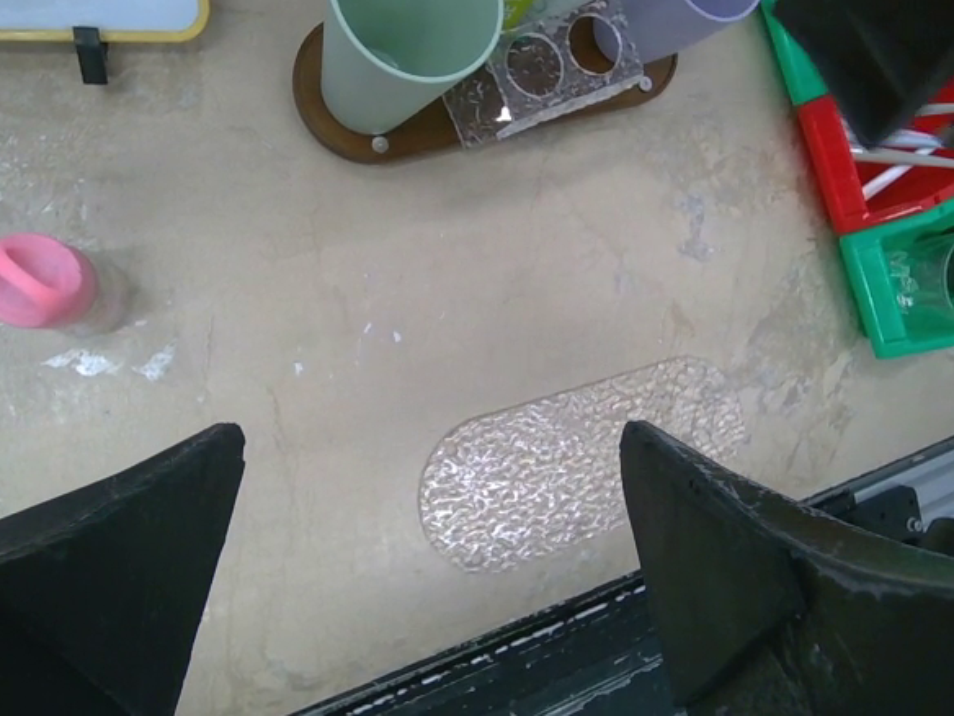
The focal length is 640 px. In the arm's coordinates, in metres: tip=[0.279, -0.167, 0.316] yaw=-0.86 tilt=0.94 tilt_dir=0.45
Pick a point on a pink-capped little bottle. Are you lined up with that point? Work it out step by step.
Pink-capped little bottle: at (33, 278)
Spot straight below the gripper: (303, 394)
Error right in the picture ~ -0.125 m
Error up in the picture ~ 0.054 m
Picture right, in the arm's axes = (cos(yaw), sin(yaw)) = (cos(-0.86), sin(-0.86)) = (0.652, -0.758)
Picture up, in the arm's axes = (-sin(yaw), cos(yaw)) = (0.758, 0.652)
Move = error right * picture right + error up * picture up = -0.125 * (0.652, -0.758) + 0.054 * (0.758, 0.652) = (-0.041, 0.130) m
New position = tip + move = (0.279, -0.167) + (-0.041, 0.130) = (0.238, -0.037) m
Distance to move = sqrt((-0.041)**2 + 0.130**2) = 0.136 m
Lined up (within 0.02 m)? 0.136 >= 0.02, so no
